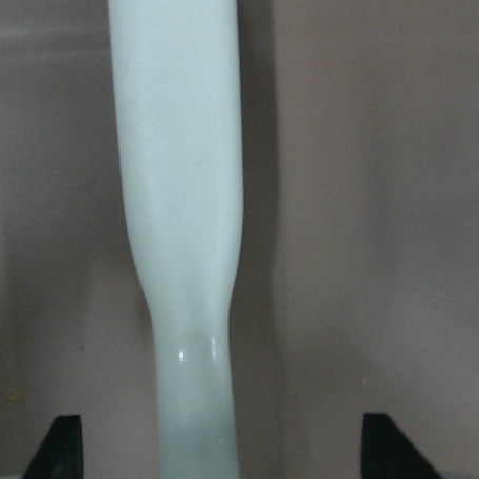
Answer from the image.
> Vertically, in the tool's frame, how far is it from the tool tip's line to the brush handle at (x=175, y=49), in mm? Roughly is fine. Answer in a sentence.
You need 120 millimetres up.
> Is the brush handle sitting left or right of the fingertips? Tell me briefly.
My answer: left.
